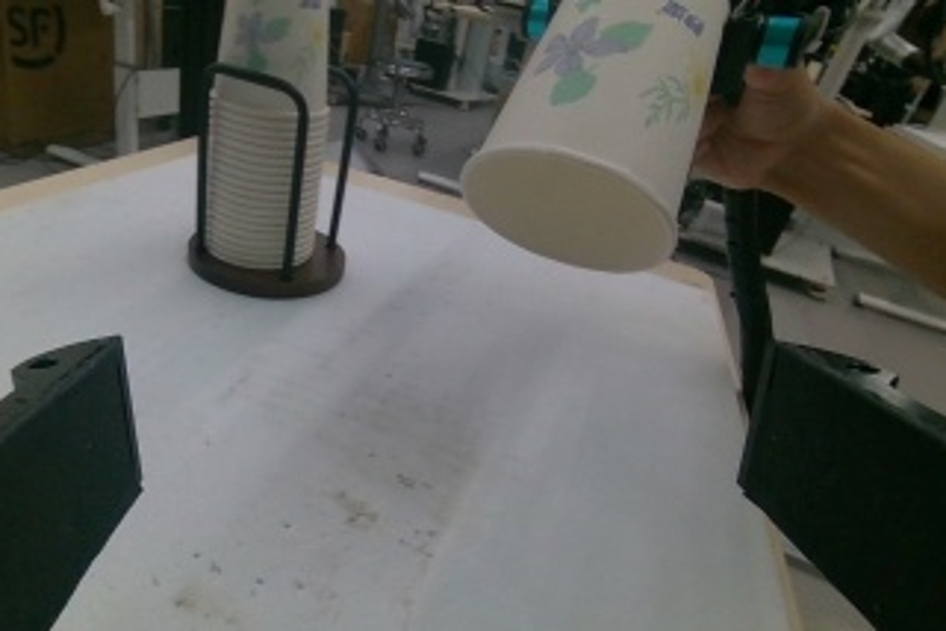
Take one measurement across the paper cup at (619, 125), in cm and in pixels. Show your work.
Actual size ≈ 5.4 cm
Opposite edges: (508, 101), (692, 142)
Apparent size = √((692 − 508)² + (142 − 101)²) = 189 px
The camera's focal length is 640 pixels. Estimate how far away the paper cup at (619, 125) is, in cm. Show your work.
Distance = focal length × actual size ÷ apparent size = 640 × 5.4 ÷ 189 = 18.3 cm
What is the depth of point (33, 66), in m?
2.216
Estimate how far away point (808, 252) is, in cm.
316.2
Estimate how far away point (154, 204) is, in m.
0.504
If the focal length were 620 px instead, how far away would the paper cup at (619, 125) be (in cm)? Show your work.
Distance = focal length × actual size ÷ apparent size = 620 × 5.4 ÷ 189 = 17.7 cm
